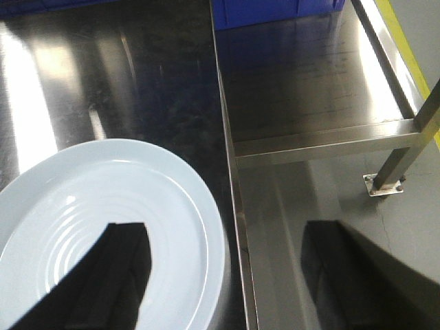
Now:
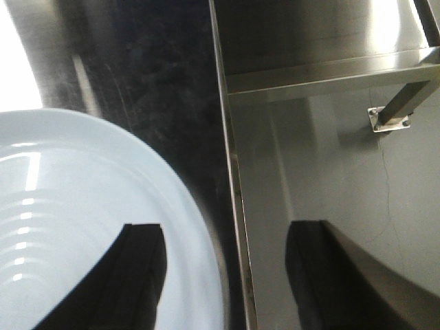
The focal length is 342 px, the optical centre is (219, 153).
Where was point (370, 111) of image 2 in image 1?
[365, 177]
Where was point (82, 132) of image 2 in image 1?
[140, 153]
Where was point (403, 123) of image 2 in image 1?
[397, 188]
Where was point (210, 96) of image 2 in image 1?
[218, 135]
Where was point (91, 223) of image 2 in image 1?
[142, 210]
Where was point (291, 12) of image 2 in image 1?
[287, 93]
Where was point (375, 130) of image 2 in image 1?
[371, 194]
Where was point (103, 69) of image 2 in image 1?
[151, 120]
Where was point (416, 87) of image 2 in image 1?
[400, 154]
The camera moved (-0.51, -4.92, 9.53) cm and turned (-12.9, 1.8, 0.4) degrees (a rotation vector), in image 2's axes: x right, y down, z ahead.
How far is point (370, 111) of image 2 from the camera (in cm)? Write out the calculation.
Match in image 1: (365, 177)
Lens distortion: small
Corrected for the turn = (365, 177) rotated by (12.9, -1.8, -0.4) degrees = (354, 99)
Parallax in x = 354 − 370 = -16 px
Pixels from centre = 354 − 219 = 135 px
Depth = (focal length × move right − pixels from centre × move ahead) / parallax = (342 × (-0.51) − 135 × 9.53) / (-16) = (-174.42 − 1286.55) / (-16) = -1460.97 / (-16) = 91.3 cm
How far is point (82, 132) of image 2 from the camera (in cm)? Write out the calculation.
Match in image 1: (140, 153)
Lens distortion: small
Corrected for the turn = (140, 153) rotated by (12.9, -1.8, -0.4) degrees = (126, 75)
Parallax in y = 75 − 132 = -57 px
Pixels from centre = 75 − 153 = -78 px
Depth = (focal length × move down − pixels from centre × move ahead) / parallax = (342 × (-4.92) − (-78) × 9.53) / (-57) = (-1682.64 − (-743.34)) / (-57) = -939.3 / (-57) = 16.5 cm
